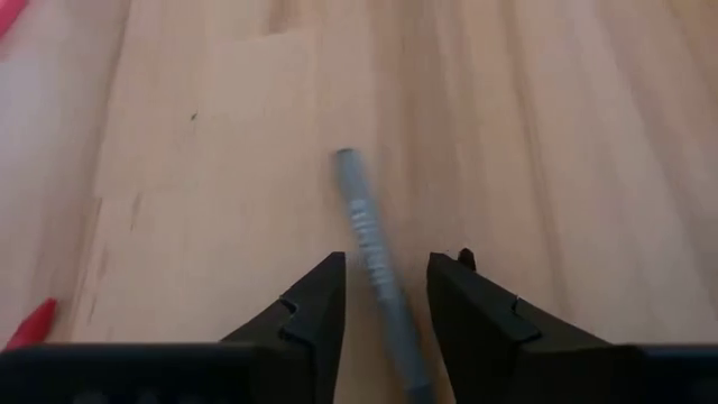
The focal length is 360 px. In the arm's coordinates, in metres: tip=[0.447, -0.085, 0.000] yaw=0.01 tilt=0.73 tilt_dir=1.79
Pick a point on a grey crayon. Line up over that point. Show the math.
Grey crayon: at (399, 330)
Where the gripper would land: (390, 266)
Error right in the image ≈ 0.002 m
Error up in the image ≈ -0.018 m
Image right, in the arm's axes = (cos(yaw), sin(yaw)) = (cos(0.01), sin(0.01)) = (1.000, 0.010)
Image up, in the arm's axes = (-sin(yaw), cos(yaw)) = (-0.010, 1.000)
Move = error right × image right + error up × image up = 0.002 × (1.000, 0.010) + (-0.018) × (-0.010, 1.000) = (0.002, -0.018) m
Target = tip + move = (0.447, -0.085) + (0.002, -0.018) = (0.449, -0.103) m
Length of the move = √(0.002² + (-0.018)²) = 0.018 m
Already lined up (within 0.02 m)? 0.018 < 0.02, so yes
